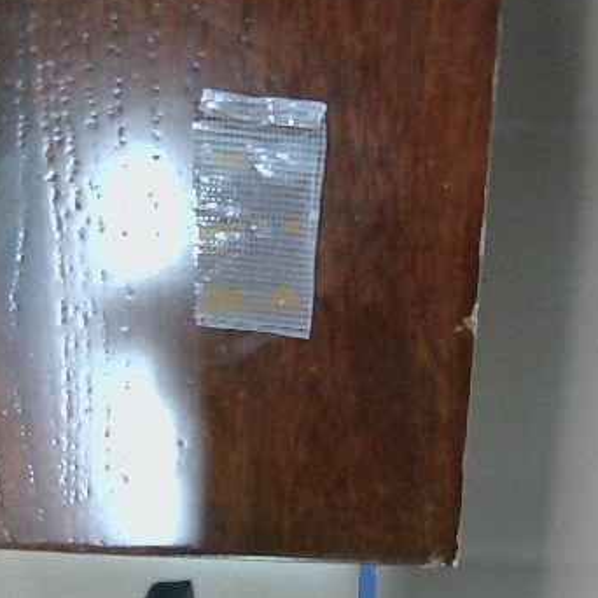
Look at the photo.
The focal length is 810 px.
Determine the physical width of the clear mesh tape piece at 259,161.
1.2 inches
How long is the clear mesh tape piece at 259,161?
About 2.3 inches.
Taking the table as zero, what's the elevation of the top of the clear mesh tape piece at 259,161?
It reaches 8.0 inches.
